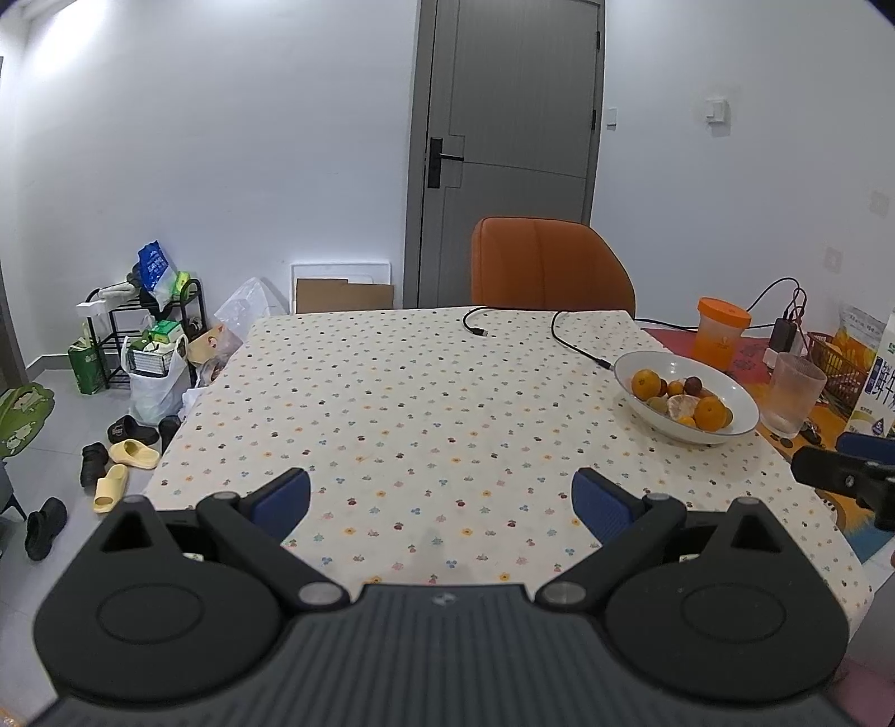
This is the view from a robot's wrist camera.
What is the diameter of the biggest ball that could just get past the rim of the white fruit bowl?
7.3 inches
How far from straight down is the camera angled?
63°
